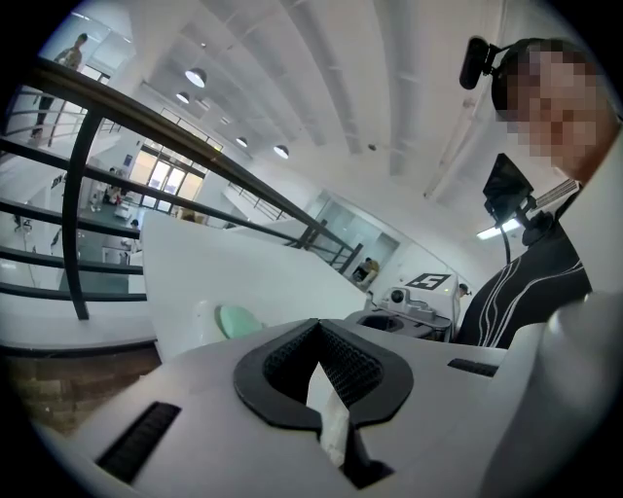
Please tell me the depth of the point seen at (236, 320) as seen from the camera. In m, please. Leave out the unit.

0.16

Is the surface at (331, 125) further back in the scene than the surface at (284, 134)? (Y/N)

N.

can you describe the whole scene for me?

it's a tilted fisheye view of a bright, white indoor space with a curved ceiling, hanging lights and a dark railing on the left. a person in a black top with white lines stands close by on the right, with their face blurred out, and a few other people are further off. pale grey equipment with a black ridged opening fills the bottom of the view.

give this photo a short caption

tilted fisheye view inside a bright white building

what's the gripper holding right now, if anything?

nothing that i can see

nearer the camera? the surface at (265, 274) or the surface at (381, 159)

surface at (265, 274)

